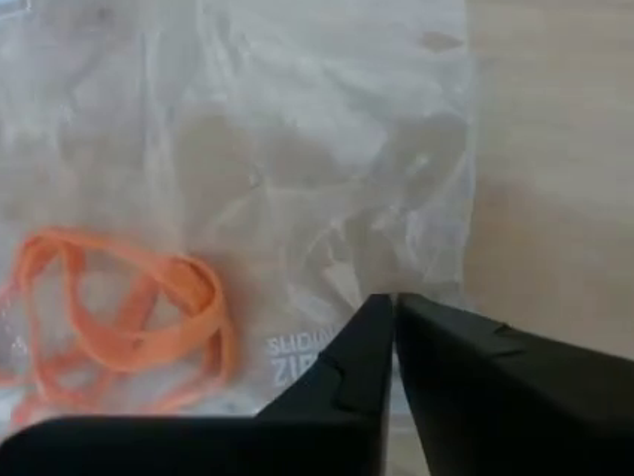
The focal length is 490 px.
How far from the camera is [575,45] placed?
89 millimetres

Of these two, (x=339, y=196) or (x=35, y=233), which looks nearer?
(x=339, y=196)

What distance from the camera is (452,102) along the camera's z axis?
3.93 inches

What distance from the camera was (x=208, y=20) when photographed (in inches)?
4.51

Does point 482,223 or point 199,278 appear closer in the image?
point 482,223

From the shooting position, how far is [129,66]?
12.0 cm

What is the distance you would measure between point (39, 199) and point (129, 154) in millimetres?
29

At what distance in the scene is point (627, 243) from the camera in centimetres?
8.9

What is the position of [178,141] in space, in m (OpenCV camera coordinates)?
(-0.033, -0.023, 0.117)

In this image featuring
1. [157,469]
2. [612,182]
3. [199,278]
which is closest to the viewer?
[157,469]

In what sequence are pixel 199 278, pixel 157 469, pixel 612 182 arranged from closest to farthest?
pixel 157 469 → pixel 612 182 → pixel 199 278

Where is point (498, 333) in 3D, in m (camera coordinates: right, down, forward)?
(0.028, 0.015, 0.073)

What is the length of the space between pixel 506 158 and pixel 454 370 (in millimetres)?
45

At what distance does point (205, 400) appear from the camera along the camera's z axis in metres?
0.119

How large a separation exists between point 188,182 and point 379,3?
60mm

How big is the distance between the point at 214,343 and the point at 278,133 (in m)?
0.052

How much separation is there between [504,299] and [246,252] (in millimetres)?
58

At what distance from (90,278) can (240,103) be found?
0.059m

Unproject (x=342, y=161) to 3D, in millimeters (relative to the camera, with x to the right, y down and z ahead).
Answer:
(6, -17, 107)

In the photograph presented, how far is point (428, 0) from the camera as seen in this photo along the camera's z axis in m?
0.100

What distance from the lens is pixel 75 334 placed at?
0.128m

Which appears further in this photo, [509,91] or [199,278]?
[199,278]

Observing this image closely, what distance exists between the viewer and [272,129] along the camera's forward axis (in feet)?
0.362
